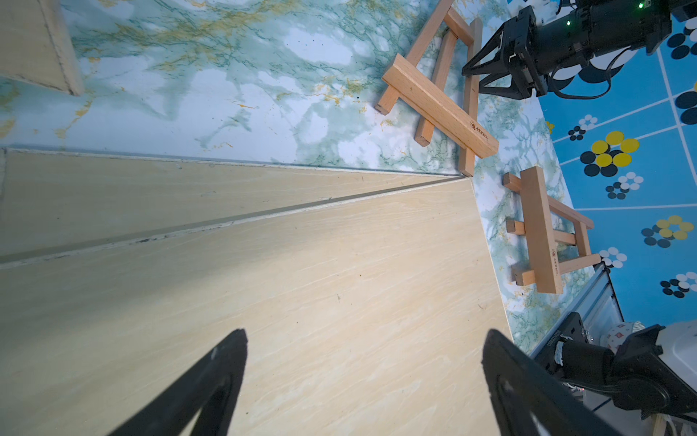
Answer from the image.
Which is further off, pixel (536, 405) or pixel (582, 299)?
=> pixel (582, 299)
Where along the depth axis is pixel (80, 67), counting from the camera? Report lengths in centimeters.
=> about 17.4 cm
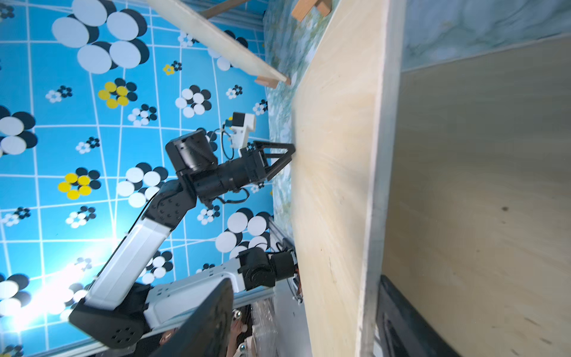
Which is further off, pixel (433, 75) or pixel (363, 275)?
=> pixel (433, 75)
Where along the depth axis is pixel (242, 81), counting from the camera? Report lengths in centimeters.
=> about 75.5 cm
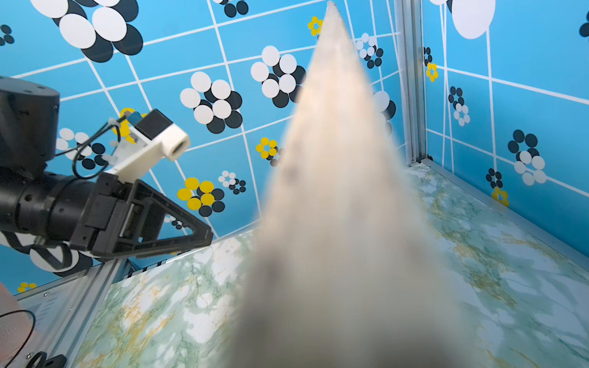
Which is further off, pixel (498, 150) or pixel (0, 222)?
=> pixel (498, 150)
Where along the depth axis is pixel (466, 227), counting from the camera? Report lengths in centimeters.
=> about 44.0 cm
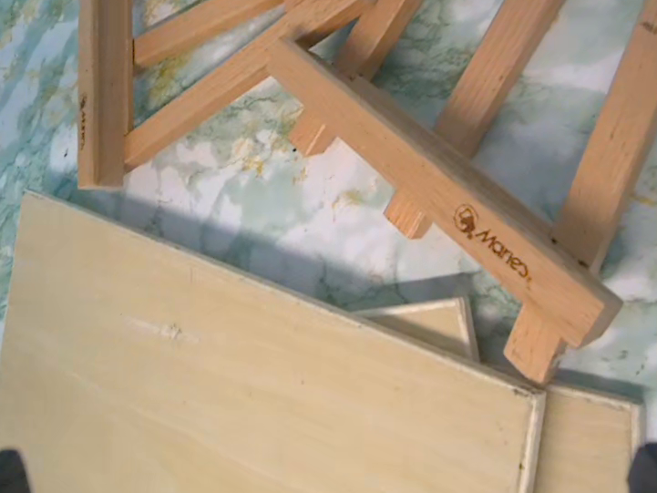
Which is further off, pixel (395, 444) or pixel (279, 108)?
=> pixel (279, 108)
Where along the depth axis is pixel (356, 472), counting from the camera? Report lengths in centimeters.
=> about 31.7 cm
